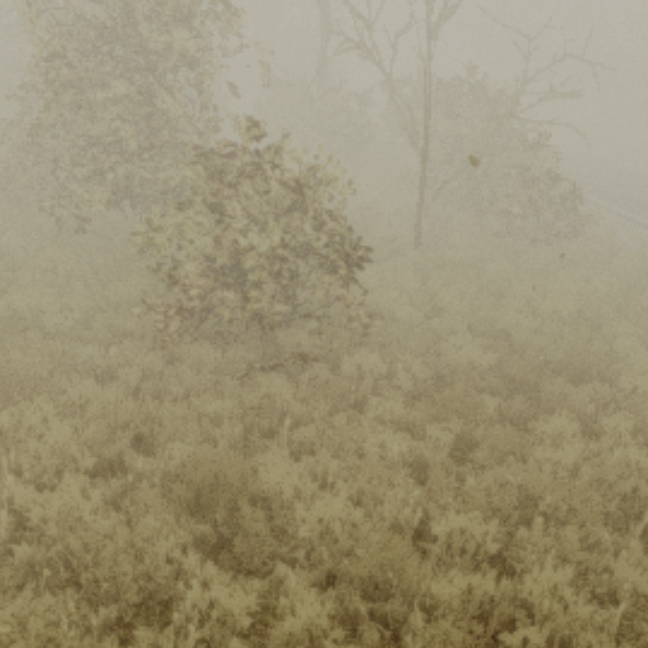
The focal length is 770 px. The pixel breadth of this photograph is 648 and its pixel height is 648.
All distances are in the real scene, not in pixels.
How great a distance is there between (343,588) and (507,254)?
9.70m

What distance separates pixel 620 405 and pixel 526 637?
4588mm

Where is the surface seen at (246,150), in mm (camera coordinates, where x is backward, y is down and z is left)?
(-9179, -1866, 743)

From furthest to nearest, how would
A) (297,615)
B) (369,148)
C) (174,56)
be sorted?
1. (369,148)
2. (174,56)
3. (297,615)

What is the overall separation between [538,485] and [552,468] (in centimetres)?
59

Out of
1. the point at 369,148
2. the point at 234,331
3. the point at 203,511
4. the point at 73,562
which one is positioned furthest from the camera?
the point at 369,148

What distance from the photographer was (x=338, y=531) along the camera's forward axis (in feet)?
19.4

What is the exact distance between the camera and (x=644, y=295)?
516 inches

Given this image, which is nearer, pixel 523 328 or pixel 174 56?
pixel 523 328

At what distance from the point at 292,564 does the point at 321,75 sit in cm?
2183

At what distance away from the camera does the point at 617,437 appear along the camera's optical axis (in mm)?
8124

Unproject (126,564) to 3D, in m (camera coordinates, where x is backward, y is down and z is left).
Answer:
(-5.55, 1.66, 1.29)

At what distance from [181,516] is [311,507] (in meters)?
1.05

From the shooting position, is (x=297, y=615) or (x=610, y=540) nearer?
(x=297, y=615)

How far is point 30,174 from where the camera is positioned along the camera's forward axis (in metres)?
14.6

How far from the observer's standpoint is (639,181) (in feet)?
92.3

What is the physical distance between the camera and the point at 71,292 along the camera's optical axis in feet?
38.5

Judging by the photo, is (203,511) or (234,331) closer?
(203,511)

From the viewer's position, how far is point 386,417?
320 inches
